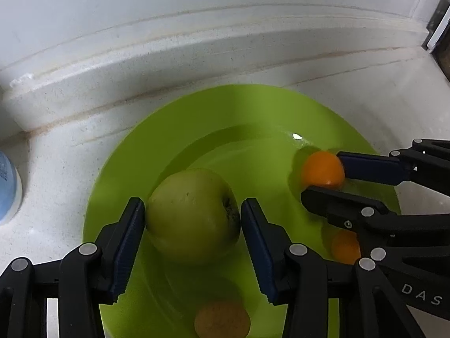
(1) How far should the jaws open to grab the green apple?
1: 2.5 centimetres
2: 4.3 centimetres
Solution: 2
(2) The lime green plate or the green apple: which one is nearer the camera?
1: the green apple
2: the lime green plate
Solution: 1
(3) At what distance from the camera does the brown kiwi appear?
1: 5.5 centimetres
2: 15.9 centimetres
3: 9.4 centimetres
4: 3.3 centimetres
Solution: 3
